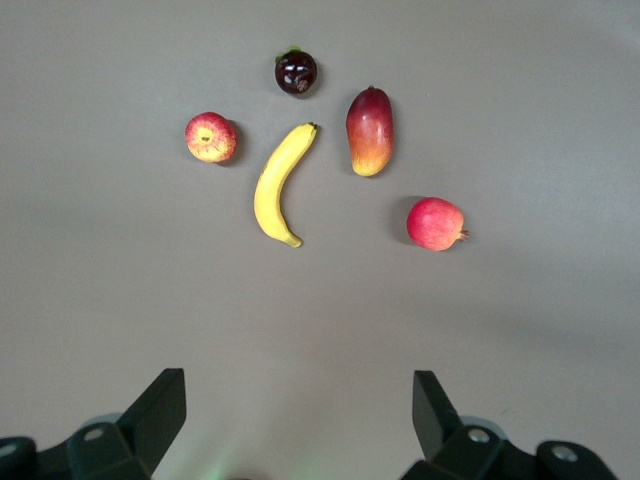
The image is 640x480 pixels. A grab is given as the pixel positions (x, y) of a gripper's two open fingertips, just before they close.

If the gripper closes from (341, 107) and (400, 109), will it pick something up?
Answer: Yes

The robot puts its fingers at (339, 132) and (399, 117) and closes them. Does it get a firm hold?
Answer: Yes

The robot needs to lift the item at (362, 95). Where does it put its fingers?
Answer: [[340, 136], [400, 127]]

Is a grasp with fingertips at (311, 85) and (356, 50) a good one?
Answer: No

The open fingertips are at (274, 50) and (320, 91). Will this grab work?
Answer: Yes

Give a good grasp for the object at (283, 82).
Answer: [[275, 91], [318, 55]]

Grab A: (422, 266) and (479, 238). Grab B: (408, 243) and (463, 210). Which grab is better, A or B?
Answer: B

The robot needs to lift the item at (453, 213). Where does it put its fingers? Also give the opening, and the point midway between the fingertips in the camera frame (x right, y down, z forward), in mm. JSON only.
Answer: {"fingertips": [[413, 248], [454, 198]], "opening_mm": 90, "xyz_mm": [158, -29, 554]}

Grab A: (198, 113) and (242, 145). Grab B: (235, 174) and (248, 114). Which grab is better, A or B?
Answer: A

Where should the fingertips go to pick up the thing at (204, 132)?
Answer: [[209, 168], [220, 108]]

